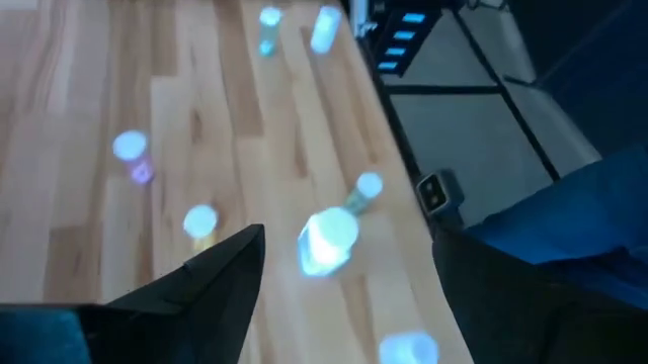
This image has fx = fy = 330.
If a waterline drawn on the image rose steadily from its bottom edge, which of the pink bottle @ (129, 145) or the small white-capped bottle @ (327, 239) would it reach last? The pink bottle
Which way in the image would the small white-capped bottle @ (327, 239) need to slide to cover the pink bottle @ (129, 145), right or left? Left
If the picture were gradually cropped from its right side, which of the small white-capped bottle @ (327, 239) or the pink bottle @ (129, 145) would survive longer? The pink bottle
In pixel coordinates where y counts downward from the top row, which of the small white-capped bottle @ (327, 239) or the pink bottle @ (129, 145) has the larger y value? The small white-capped bottle
